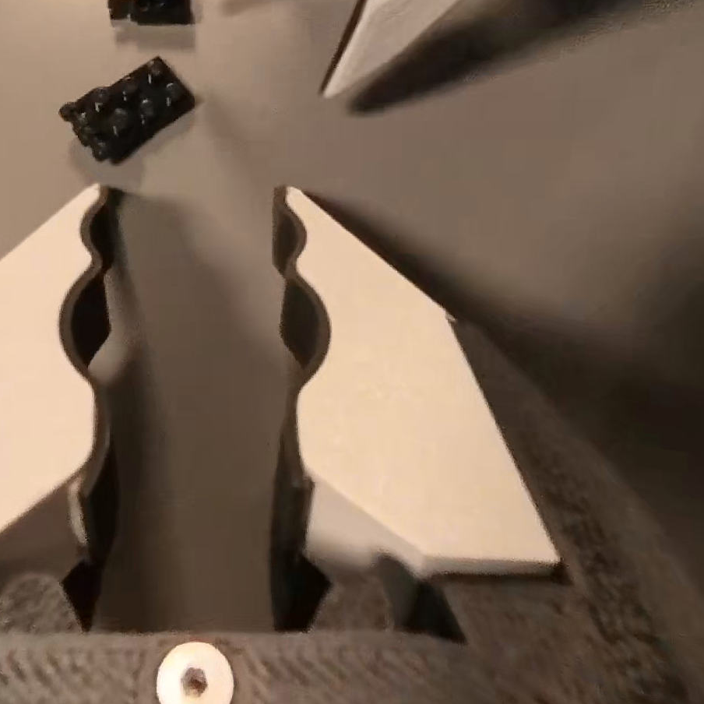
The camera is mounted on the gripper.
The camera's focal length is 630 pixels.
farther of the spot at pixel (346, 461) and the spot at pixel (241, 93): the spot at pixel (241, 93)
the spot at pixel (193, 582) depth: 0.136 metres
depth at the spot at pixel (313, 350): 0.106 metres
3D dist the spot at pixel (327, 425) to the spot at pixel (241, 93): 0.107 metres
